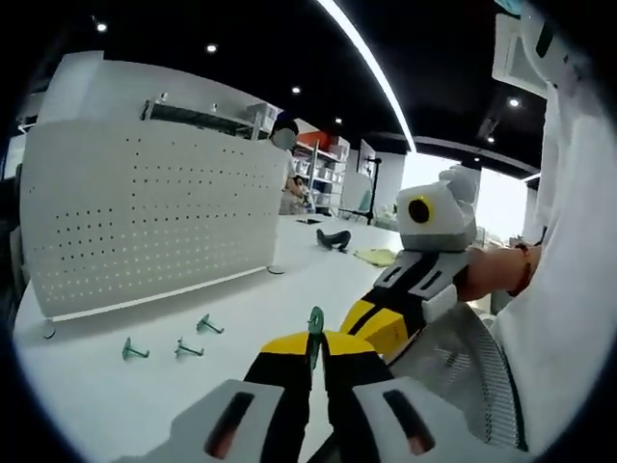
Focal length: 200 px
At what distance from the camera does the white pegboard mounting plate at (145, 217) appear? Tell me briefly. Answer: Its depth is about 29.9 cm.
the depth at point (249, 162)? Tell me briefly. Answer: Looks like 48.4 cm.
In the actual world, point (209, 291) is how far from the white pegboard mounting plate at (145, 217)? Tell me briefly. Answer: The distance is about 23.6 cm.
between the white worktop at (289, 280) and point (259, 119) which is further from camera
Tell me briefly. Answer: Point (259, 119) is further away.
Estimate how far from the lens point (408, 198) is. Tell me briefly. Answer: Estimated at 17.4 cm.
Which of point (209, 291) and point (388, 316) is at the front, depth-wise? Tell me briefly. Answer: Closer: point (388, 316)
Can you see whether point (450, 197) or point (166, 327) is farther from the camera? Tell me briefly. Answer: Point (166, 327).
